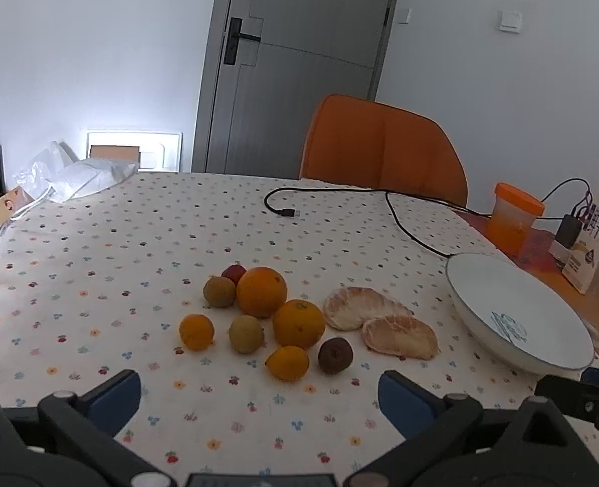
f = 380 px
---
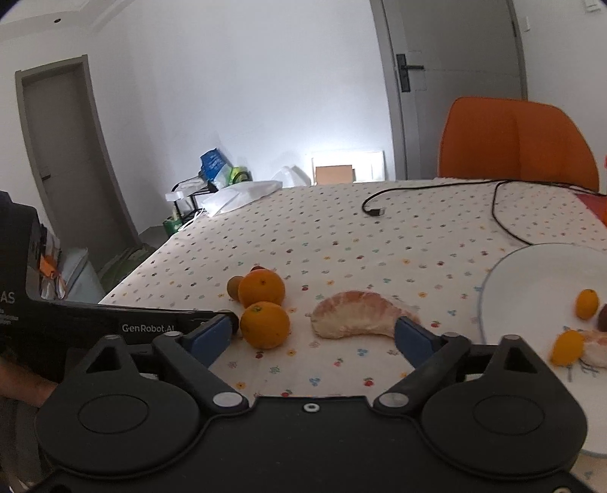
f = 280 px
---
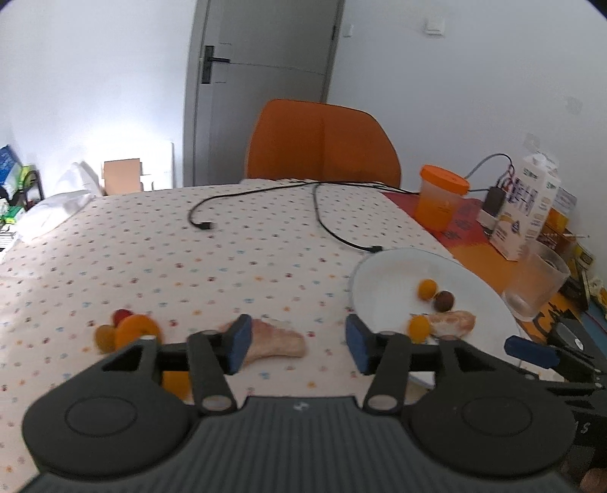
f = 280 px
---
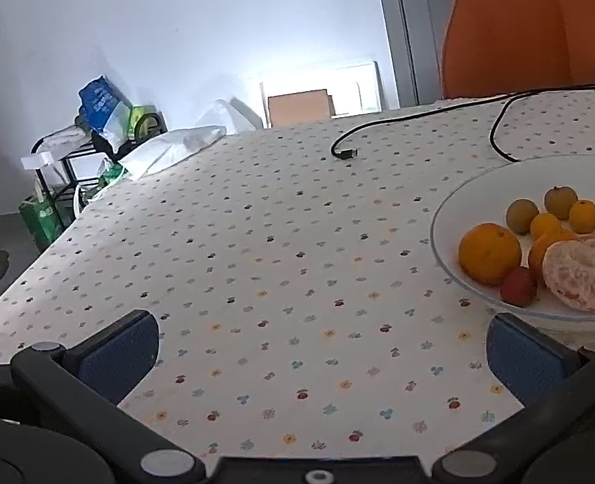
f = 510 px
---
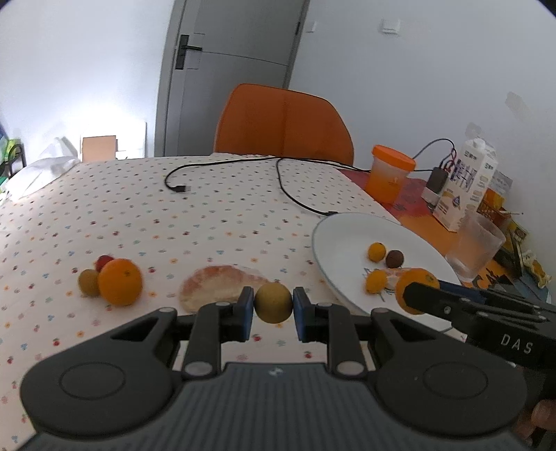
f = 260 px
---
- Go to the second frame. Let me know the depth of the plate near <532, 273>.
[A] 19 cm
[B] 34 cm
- [A]
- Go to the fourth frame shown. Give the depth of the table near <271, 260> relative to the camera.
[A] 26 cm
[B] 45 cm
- [B]
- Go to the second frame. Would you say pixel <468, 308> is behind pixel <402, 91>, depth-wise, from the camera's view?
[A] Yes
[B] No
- [B]
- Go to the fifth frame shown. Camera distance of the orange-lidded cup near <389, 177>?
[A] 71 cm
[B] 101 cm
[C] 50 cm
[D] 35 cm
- [C]
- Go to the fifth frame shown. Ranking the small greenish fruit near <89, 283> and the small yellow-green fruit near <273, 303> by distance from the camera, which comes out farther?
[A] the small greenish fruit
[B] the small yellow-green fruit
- [A]
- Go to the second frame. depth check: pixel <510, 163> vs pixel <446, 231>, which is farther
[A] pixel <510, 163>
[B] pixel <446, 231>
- [A]
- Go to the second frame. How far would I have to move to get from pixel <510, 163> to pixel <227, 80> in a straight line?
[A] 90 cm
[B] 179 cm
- [B]
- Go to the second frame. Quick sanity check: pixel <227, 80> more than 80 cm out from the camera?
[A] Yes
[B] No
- [A]
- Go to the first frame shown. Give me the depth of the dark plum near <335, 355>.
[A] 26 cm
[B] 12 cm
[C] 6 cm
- [A]
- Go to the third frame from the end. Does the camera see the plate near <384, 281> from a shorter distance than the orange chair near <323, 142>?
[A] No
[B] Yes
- [B]
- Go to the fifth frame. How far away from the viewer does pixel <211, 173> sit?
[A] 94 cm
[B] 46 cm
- [B]
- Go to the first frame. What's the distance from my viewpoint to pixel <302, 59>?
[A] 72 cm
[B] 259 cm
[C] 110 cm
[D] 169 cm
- [D]
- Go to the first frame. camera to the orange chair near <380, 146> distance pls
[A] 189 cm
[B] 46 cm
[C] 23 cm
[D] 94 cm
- [D]
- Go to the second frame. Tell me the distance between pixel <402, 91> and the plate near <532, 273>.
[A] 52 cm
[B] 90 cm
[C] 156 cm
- [C]
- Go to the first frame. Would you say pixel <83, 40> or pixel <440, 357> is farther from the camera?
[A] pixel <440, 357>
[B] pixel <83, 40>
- [B]
